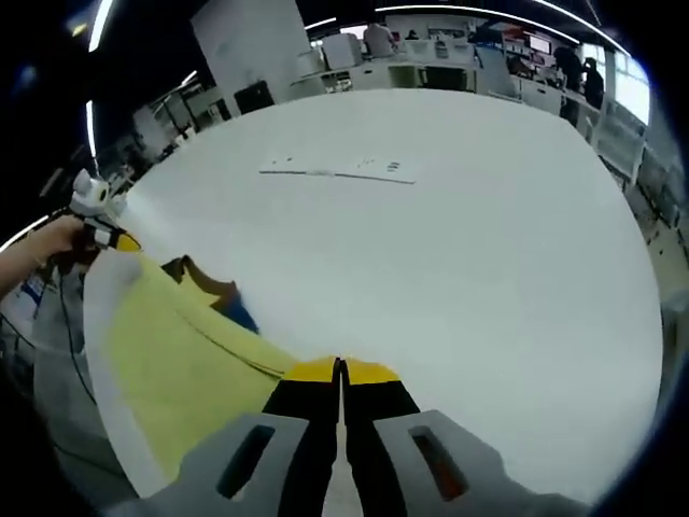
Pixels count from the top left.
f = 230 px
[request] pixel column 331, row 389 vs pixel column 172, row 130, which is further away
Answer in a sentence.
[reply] Of pixel column 331, row 389 and pixel column 172, row 130, the more distant from the viewpoint is pixel column 172, row 130.
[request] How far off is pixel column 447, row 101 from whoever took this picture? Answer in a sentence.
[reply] In camera coordinates, pixel column 447, row 101 has a depth of 47.3 cm.
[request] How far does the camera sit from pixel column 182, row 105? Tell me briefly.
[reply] Pixel column 182, row 105 sits 348.4 cm from the camera.
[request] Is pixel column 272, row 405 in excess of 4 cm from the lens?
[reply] yes
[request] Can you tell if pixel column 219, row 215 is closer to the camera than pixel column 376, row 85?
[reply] yes
